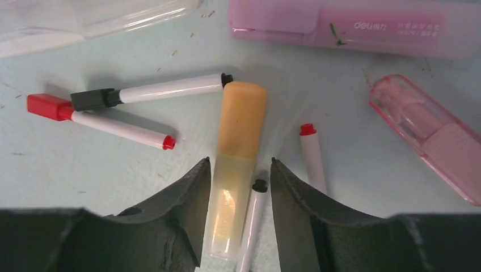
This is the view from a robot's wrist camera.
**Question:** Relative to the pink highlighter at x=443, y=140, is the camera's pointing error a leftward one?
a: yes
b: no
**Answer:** a: yes

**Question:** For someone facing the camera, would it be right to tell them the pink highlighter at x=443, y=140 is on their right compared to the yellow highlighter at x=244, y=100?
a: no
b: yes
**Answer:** a: no

